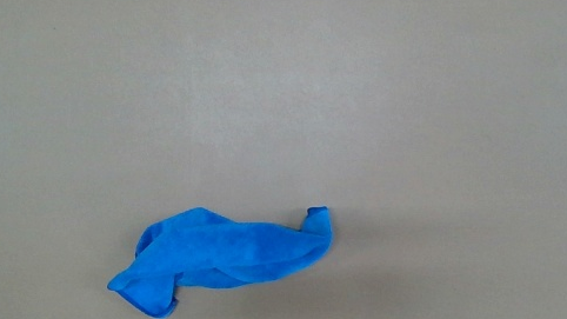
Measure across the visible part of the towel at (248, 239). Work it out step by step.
True span ~ 27.9 cm
Endpoints: (108, 286), (328, 213)
Span in the image = sqrt((328 - 108)**2 + (286 - 213)**2) = 232 px
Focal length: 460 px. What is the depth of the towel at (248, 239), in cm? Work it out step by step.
Depth = focal length * true span / span in the image = 460 * 27.9 / 232 = 55.3 cm
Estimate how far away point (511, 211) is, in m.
0.57
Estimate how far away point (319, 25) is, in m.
0.56
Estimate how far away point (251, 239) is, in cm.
55.0
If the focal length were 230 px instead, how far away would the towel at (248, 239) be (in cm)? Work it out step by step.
Depth = focal length * true span / span in the image = 230 * 27.9 / 232 = 27.7 cm
